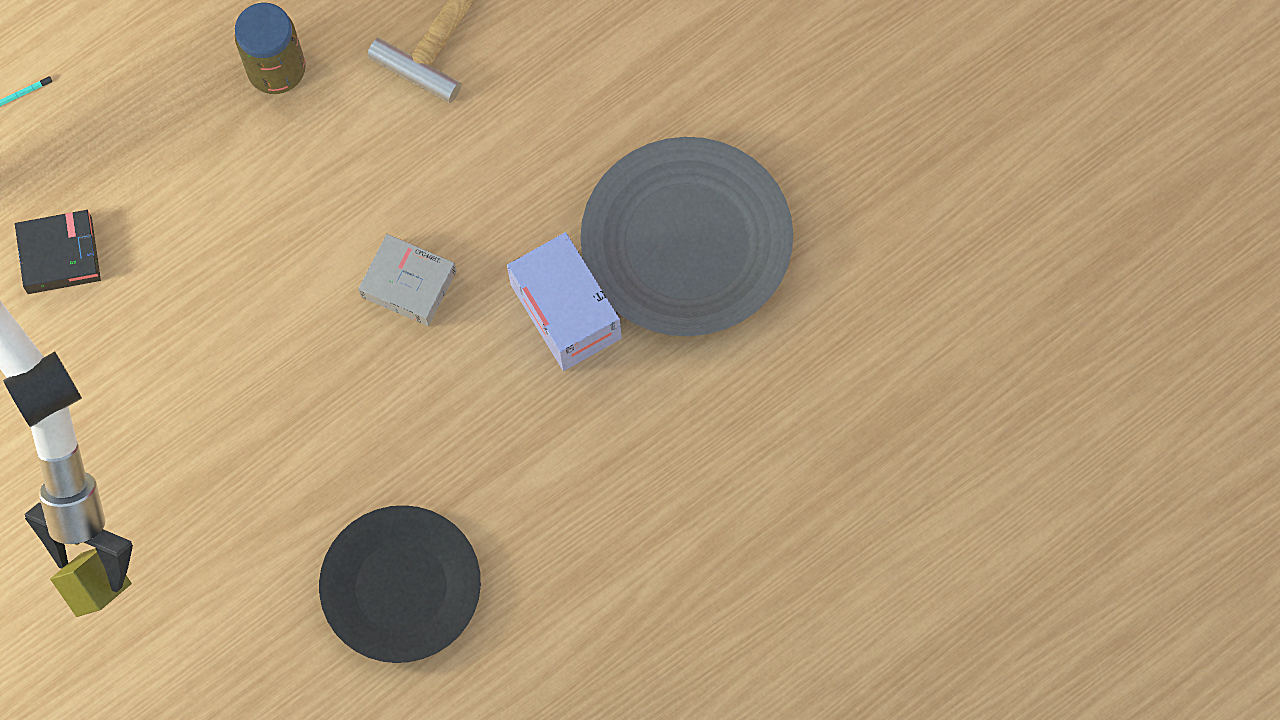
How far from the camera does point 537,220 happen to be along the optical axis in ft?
11.864

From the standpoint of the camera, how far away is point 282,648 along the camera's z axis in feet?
11.385

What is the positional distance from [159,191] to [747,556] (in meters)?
0.788

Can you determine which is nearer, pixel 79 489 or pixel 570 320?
pixel 79 489

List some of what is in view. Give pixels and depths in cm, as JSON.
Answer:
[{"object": "box", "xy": [564, 301], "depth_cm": 351.3}]

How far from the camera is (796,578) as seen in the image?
3.478 metres

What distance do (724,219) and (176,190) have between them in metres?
0.621

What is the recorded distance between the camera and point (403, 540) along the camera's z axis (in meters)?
3.499

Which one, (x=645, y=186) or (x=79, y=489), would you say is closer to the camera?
(x=79, y=489)

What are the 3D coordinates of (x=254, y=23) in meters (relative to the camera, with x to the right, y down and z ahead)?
(-0.428, -0.374, 3.576)

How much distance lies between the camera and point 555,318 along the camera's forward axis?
3.507 meters

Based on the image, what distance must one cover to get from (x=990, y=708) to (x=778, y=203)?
2.004 feet

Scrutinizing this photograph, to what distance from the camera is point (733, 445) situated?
3527 mm

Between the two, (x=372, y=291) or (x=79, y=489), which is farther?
(x=372, y=291)

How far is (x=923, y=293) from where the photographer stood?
3.576 m

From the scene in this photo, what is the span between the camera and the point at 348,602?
3.476 metres

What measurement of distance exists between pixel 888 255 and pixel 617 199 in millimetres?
310

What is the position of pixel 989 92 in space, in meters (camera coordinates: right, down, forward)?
(0.396, -0.303, 3.649)
